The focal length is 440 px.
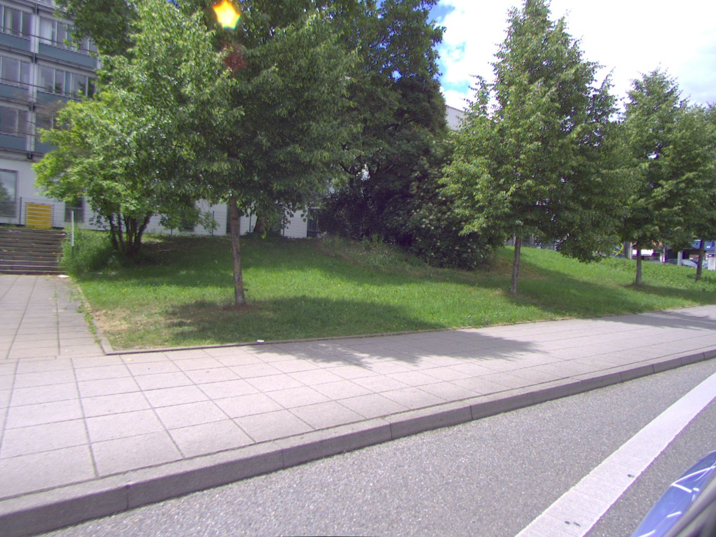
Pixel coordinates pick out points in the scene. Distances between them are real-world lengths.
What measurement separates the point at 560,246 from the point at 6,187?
31.3 meters

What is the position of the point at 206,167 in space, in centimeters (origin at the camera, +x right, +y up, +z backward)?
(-239, 153, -682)

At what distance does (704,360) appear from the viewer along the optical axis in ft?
24.8

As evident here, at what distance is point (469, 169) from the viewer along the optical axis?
13.2 m

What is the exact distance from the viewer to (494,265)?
2089 centimetres

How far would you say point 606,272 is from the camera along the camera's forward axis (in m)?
24.0

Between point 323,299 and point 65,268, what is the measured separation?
1113 centimetres

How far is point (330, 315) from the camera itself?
8534 mm

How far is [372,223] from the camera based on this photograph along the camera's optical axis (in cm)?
2373

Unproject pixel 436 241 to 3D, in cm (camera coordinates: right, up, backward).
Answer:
(331, 113, -1931)

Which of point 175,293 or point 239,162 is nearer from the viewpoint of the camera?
point 239,162

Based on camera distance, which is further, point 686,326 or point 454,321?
point 686,326

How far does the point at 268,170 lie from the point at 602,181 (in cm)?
917

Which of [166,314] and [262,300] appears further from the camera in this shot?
[262,300]

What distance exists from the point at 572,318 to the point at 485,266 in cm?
932

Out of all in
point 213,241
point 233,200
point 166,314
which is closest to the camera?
point 166,314

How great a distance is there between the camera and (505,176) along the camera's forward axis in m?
12.7

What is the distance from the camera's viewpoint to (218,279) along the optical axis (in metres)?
12.2

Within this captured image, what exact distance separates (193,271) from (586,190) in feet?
38.2

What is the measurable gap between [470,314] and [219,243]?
1215 cm

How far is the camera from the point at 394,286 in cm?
1258

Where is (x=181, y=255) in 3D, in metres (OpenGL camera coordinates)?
(-6.75, 0.49, -16.60)

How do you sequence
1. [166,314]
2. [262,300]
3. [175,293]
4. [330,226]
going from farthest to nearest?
[330,226] > [175,293] > [262,300] > [166,314]
